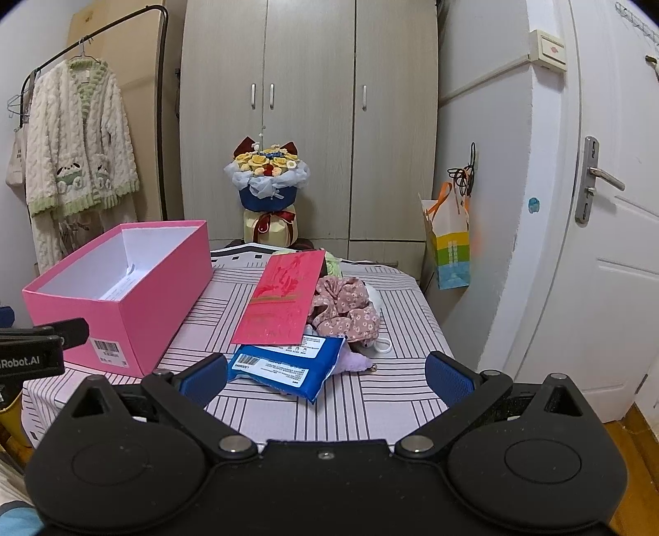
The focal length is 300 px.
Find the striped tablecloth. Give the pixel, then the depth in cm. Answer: (396, 396), 32 cm
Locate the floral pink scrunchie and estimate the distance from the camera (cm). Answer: (348, 309), 37 cm
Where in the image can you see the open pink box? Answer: (157, 297)
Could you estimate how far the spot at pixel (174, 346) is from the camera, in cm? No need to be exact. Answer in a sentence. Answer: The spot at pixel (174, 346) sits about 38 cm away.
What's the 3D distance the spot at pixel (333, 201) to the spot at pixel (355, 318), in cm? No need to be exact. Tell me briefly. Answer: About 94 cm, straight-line.
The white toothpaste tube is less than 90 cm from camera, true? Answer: I can't answer that: there isn't a white toothpaste tube in the photo.
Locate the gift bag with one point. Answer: (449, 243)
